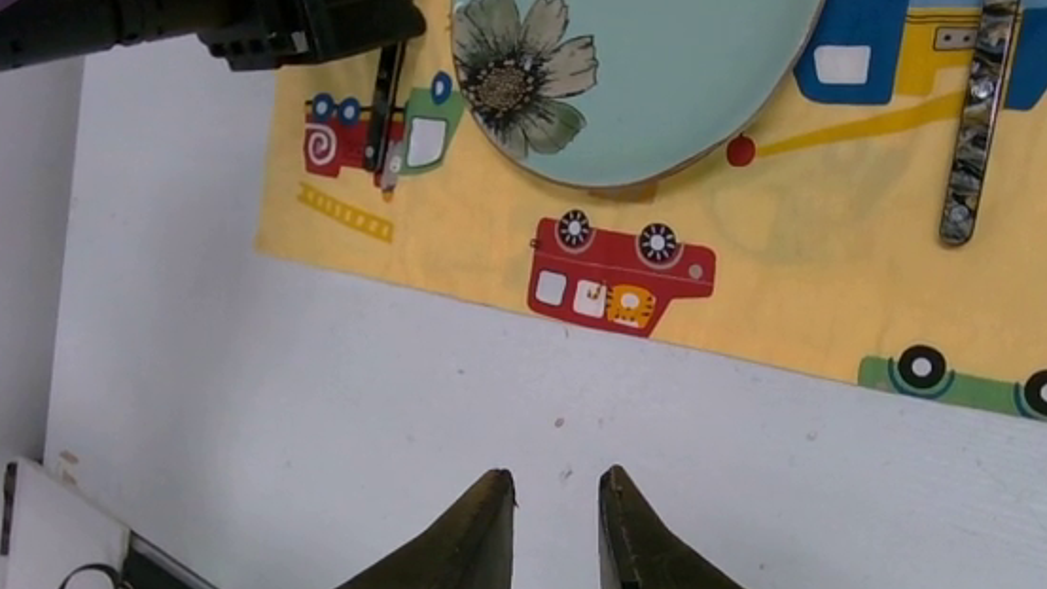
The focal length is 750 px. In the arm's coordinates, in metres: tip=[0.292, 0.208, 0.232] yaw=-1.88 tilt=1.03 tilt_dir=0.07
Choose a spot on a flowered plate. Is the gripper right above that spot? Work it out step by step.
Flowered plate: pixel (618, 48)
Spot straight below the gripper: (820, 443)
Gap right in the picture ≈ -0.085 m
Gap up in the picture ≈ 0.189 m
Picture right, in the arm's axes = (cos(yaw), sin(yaw)) = (cos(-1.88), sin(-1.88)) = (-0.304, -0.953)
Picture up, in the arm's axes = (-sin(yaw), cos(yaw)) = (0.953, -0.304)
Move = gap right × picture right + gap up × picture up = -0.085 × (-0.304, -0.953) + 0.189 × (0.953, -0.304) = (0.206, 0.024) m
Goal = tip + move = (0.292, 0.208) + (0.206, 0.024) = (0.498, 0.232) m
Length of the move = √(0.206² + 0.024²) = 0.207 m
Lined up (within 0.02 m)? 0.207 ≥ 0.02, so no
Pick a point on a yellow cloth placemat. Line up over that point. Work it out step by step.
Yellow cloth placemat: pixel (815, 269)
Spot straight below the gripper: (820, 443)
Gap right in the picture ≈ 0.002 m
Gap up in the picture ≈ 0.074 m
Picture right, in the arm's axes = (cos(yaw), sin(yaw)) = (cos(-1.88), sin(-1.88)) = (-0.304, -0.953)
Picture up, in the arm's axes = (-sin(yaw), cos(yaw)) = (0.953, -0.304)
Move = gap right × picture right + gap up × picture up = 0.002 × (-0.304, -0.953) + 0.074 × (0.953, -0.304) = (0.070, -0.024) m
Goal = tip + move = (0.292, 0.208) + (0.070, -0.024) = (0.362, 0.184) m
Length of the move = √(0.070² + (-0.024)²) = 0.074 m
Already lined up (within 0.02 m)? 0.074 ≥ 0.02, so no
